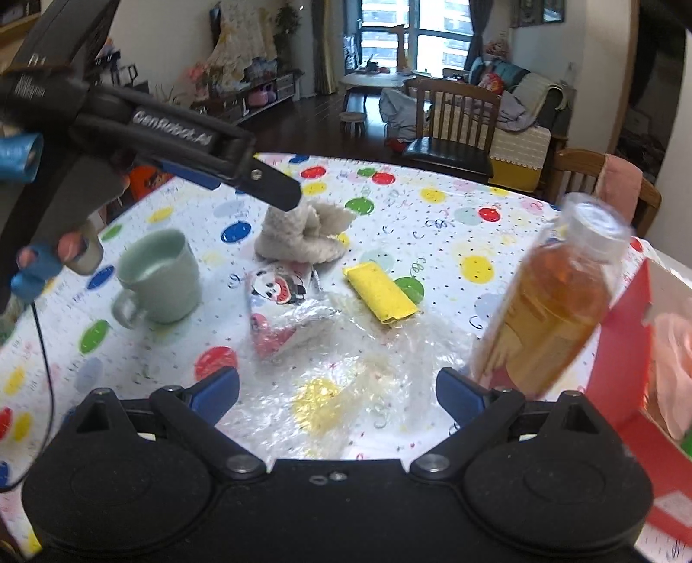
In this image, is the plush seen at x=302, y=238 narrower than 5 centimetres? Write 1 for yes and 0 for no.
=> 0
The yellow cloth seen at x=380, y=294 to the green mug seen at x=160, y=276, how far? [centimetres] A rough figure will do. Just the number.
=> 21
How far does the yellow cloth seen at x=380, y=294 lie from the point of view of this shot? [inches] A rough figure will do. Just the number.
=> 12
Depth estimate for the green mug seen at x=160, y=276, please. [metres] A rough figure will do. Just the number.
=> 0.27
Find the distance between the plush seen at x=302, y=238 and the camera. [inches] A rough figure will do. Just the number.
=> 12
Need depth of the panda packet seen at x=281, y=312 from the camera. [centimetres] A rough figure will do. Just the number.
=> 28
